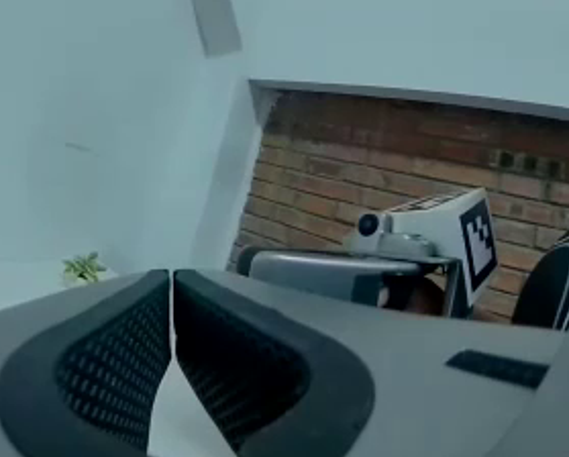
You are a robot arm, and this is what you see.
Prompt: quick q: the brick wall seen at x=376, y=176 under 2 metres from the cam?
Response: yes

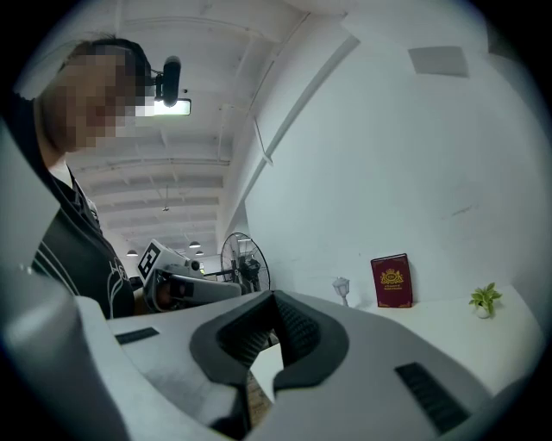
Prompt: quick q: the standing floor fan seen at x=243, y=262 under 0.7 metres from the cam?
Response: no

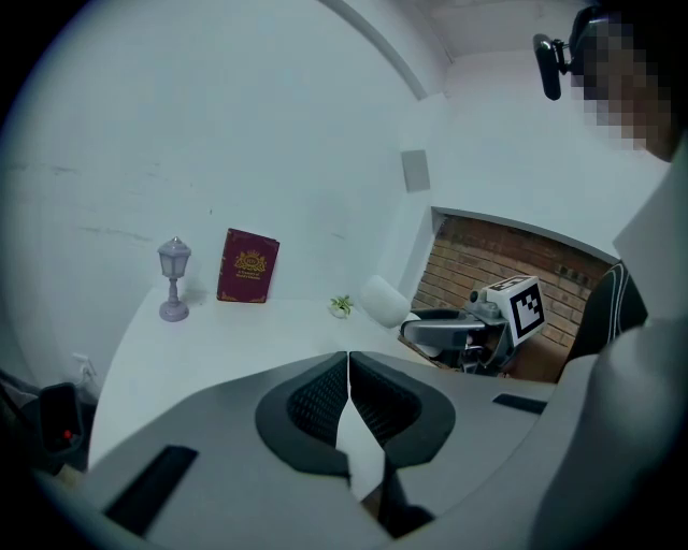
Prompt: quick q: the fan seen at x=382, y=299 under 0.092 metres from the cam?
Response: no

